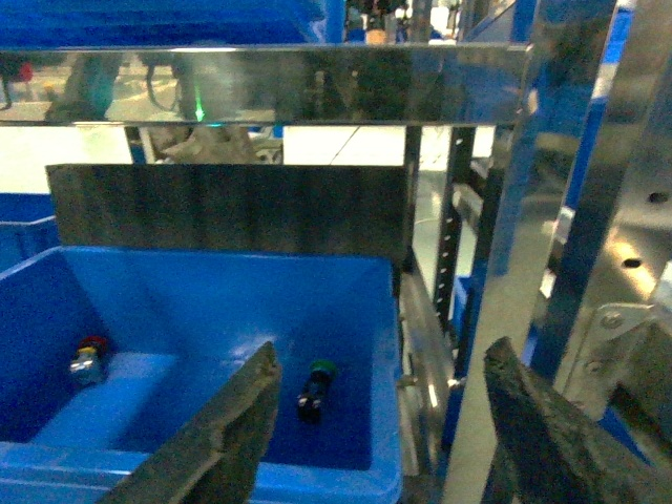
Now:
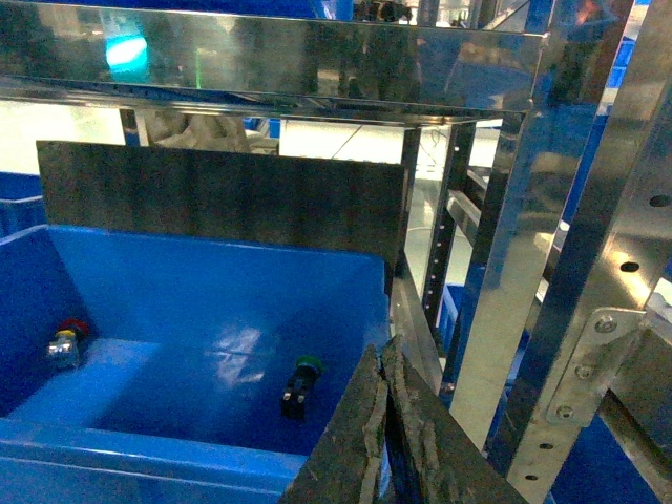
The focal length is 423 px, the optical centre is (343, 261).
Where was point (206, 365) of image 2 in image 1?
[223, 375]
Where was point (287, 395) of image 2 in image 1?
[302, 400]
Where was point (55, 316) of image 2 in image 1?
[75, 334]
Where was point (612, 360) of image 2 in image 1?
[620, 354]
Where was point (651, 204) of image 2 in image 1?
[650, 200]
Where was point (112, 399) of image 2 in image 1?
[135, 412]
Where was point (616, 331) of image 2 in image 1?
[622, 326]
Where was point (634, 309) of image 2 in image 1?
[639, 303]
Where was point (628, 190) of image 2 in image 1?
[625, 187]
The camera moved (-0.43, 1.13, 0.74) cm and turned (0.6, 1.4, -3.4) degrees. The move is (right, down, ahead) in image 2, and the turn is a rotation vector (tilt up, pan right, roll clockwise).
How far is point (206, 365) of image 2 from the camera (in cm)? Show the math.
In image 1: (223, 375)
Lens distortion: small
Without the rotation = (223, 375) rotated by (-0.6, -1.4, 3.4) degrees = (205, 373)
Disparity in y = 373 − 365 = 8 px, too small to triangulate
Depth by eye ≈ 56.4 cm
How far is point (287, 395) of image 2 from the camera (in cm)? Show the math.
In image 1: (302, 400)
Lens distortion: small
Without the rotation = (302, 400) rotated by (-0.6, -1.4, 3.4) degrees = (283, 402)
Disparity in y = 402 − 395 = 7 px, too small to triangulate
Depth by eye ≈ 47.9 cm
